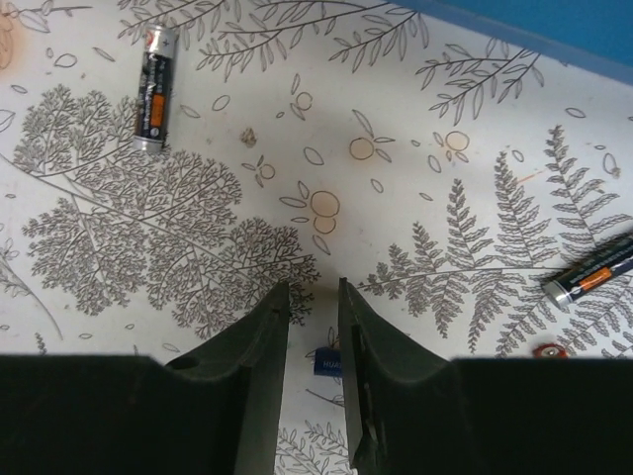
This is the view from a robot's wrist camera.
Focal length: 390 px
Looking at this photo, what's the depth of point 140,95?
I'd say 13.3 centimeters.
Distance of point 603,137 from camera < 24 centimeters? (Y/N)
Y
how far away is point 21,57 from the camera in this shot
Close to 14.2 centimeters.
Work out how far point 537,265 is from the camera's viewpoint.
Looks like 14.5 centimeters.
how far away is point 422,177 from the camera in this shot
Approximately 14.1 centimeters.
What distance is point 555,292 from the camera at?
About 13.9 centimeters from the camera.
What is the distance between point 603,137 and point 537,265, measured point to point?
About 4.9 centimeters.
Need depth of point 585,70 from the camera.
That's 12.8 centimeters.
